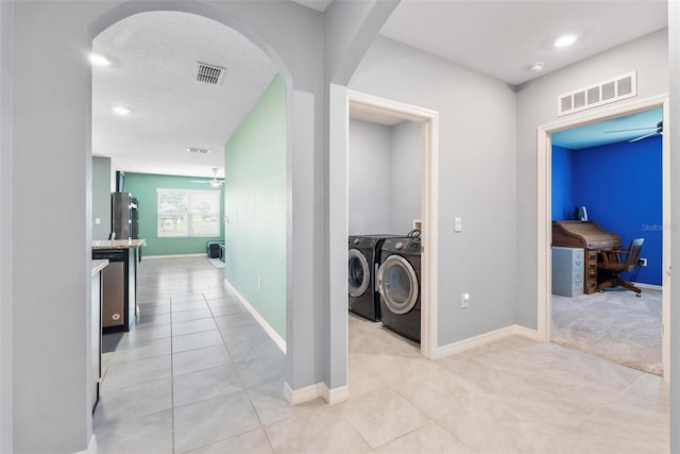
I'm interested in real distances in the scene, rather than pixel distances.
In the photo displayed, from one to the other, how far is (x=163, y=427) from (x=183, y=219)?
28.3 ft

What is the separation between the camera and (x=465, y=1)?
75.6 inches

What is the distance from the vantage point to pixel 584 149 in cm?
589

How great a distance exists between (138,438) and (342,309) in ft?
4.14

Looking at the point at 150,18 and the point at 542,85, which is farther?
the point at 542,85

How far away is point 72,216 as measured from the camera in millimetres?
1344

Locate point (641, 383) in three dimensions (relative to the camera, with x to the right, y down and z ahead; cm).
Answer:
(209, 108, 214)

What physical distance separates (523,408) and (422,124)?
214cm

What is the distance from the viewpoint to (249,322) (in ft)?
11.3

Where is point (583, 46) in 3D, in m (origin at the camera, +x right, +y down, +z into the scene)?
(1.90, -1.41, 2.40)

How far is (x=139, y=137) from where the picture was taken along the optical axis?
5.00 metres

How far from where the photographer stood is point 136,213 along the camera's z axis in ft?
26.7

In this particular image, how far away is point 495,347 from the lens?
277 cm

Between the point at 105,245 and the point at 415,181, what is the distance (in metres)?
3.61

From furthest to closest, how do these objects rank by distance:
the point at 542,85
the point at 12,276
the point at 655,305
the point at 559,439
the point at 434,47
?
the point at 655,305
the point at 542,85
the point at 434,47
the point at 559,439
the point at 12,276

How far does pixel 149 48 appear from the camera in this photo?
242 cm

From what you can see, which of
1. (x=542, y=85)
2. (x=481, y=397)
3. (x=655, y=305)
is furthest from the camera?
(x=655, y=305)

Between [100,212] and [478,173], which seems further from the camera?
[100,212]

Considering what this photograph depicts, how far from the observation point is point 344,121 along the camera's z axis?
1.93 m

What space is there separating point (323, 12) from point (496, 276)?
263 cm

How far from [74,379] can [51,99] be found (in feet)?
3.93

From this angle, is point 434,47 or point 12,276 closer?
point 12,276

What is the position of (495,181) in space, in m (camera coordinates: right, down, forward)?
(1.48, -0.43, 2.93)
